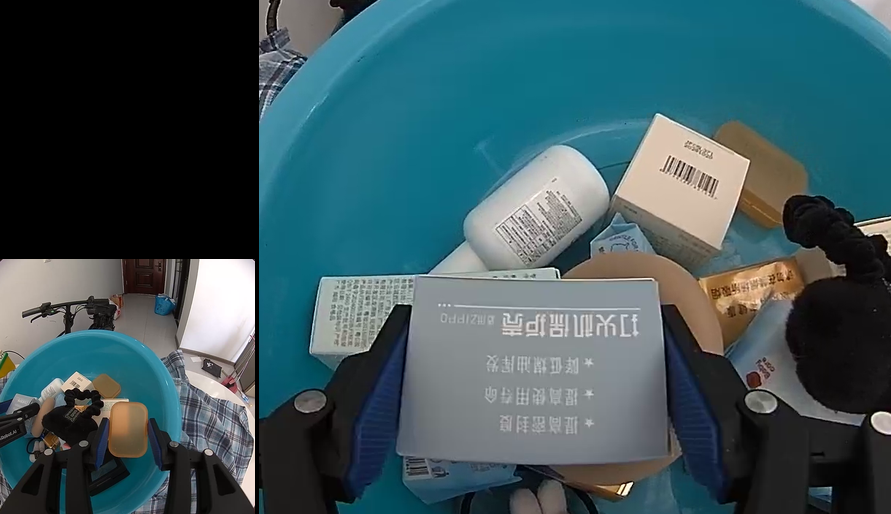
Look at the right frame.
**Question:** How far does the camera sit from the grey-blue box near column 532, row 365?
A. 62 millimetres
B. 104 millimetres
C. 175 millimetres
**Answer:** B

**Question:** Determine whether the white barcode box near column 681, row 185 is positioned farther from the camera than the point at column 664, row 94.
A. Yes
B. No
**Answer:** B

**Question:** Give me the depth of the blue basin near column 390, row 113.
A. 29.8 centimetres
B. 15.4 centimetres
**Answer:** B

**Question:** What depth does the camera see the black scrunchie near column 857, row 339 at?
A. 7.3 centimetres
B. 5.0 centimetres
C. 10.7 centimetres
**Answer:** C

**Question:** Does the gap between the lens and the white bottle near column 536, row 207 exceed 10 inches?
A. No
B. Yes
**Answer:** A

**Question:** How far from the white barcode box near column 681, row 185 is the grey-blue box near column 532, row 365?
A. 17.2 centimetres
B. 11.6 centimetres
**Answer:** B

